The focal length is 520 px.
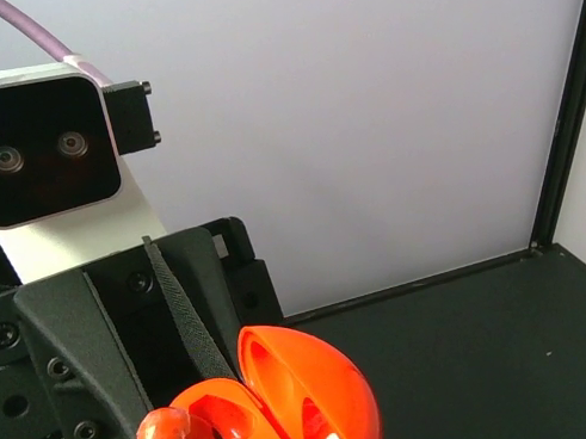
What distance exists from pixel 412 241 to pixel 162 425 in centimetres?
76.7

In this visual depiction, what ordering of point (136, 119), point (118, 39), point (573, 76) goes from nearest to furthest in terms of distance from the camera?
point (136, 119), point (118, 39), point (573, 76)

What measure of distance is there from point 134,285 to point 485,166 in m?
0.745

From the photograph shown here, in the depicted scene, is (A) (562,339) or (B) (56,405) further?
(A) (562,339)

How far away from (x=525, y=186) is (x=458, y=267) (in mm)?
182

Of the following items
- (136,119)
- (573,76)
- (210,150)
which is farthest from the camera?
(573,76)

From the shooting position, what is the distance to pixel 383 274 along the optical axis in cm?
84.5

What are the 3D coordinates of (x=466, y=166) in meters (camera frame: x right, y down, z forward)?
(0.272, -0.084, 0.787)

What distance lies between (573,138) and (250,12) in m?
0.546

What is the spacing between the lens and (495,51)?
2.309 ft

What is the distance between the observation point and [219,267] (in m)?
0.151

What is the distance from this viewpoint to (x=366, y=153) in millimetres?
723

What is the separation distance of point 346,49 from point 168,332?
55.6 cm

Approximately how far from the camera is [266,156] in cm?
68.1

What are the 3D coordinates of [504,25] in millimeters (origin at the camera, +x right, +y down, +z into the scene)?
(293, -269, 688)

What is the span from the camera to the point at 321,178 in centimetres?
72.0

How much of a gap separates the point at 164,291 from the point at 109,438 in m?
0.039

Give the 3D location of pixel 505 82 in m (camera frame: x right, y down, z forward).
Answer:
(0.314, -0.203, 0.734)

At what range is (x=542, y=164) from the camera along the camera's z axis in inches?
32.82

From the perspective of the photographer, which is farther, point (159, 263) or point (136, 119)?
point (136, 119)

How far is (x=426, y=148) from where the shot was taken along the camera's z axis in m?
0.749

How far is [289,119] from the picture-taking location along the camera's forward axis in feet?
2.183
